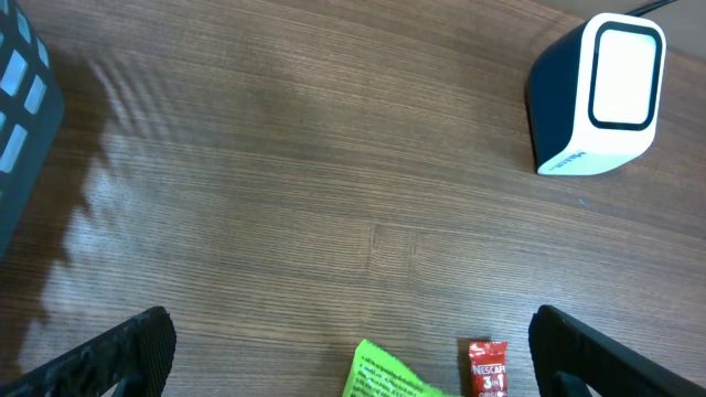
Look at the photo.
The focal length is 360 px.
### In this shot, which object is farther from the gripper's fingertips, the red sachet or the white barcode scanner?
white barcode scanner

### What direction should the gripper shift laterally to get farther from the green packet?
left

### As seen in this image, should the gripper go up or down to move toward the green packet?
down

